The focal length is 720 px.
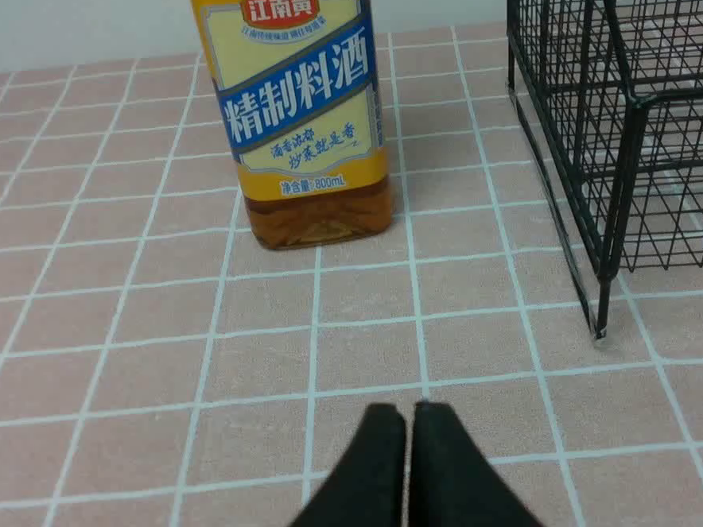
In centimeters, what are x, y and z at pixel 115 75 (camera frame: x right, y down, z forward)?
(-17.8, -14.2, 56.1)

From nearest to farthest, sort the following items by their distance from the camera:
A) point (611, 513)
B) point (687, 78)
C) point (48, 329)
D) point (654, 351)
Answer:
1. point (611, 513)
2. point (654, 351)
3. point (48, 329)
4. point (687, 78)

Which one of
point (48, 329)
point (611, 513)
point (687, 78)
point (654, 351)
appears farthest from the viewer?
point (687, 78)

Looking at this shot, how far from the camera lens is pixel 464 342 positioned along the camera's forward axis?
0.318 metres

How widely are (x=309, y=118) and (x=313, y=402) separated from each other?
12.6 cm

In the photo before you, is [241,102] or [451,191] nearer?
[241,102]

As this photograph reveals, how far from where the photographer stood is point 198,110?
0.506 metres

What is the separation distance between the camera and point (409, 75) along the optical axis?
51.6 centimetres

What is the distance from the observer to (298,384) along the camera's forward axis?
31.0 cm

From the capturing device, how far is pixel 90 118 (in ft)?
1.685

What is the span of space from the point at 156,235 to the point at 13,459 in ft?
0.475

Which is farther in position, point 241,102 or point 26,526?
point 241,102

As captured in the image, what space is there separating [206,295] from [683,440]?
0.225 m

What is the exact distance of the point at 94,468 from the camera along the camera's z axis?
289mm

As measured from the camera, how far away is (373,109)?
331mm

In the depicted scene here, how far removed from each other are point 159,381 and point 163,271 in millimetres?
76

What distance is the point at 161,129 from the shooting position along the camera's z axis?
1.615 ft

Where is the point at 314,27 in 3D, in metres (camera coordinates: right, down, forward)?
(-0.015, -0.097, 0.299)

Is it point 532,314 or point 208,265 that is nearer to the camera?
point 532,314

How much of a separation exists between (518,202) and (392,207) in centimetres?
7.0

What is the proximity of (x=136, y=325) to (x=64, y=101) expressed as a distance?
10.22 inches

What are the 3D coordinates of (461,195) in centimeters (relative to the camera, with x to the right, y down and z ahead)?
(6.2, -3.8, 40.1)

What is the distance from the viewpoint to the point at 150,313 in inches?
13.96
